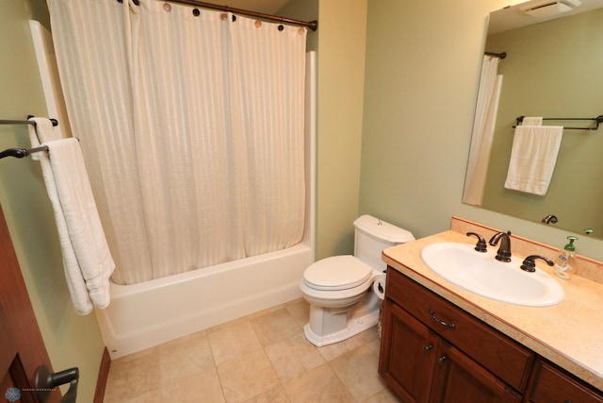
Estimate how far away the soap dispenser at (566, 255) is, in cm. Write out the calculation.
Endpoints: (568, 235), (566, 279)
Actual size: about 18.2 cm
Apparent size = sqrt((568 - 566)^2 + (279 - 235)^2) = 44 px
Focal length: about 270 px
Distance from the camera = focal length * actual size / apparent size = 270 * 18.2 / 44 = 111.7 cm
